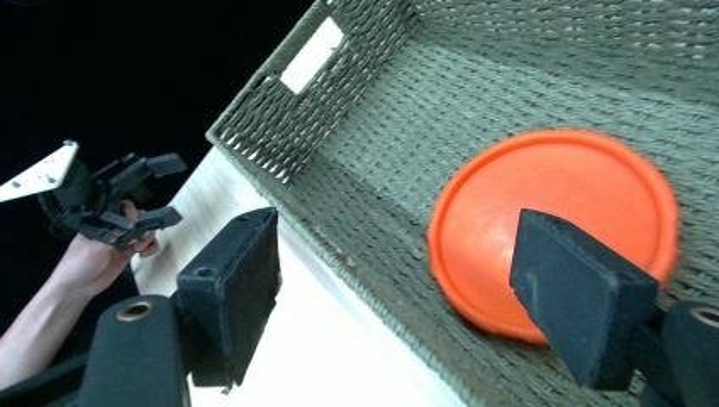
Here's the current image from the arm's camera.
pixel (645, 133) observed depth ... 24.8 centimetres.
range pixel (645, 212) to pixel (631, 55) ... 13.5 centimetres.
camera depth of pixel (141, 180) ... 45.9 centimetres.
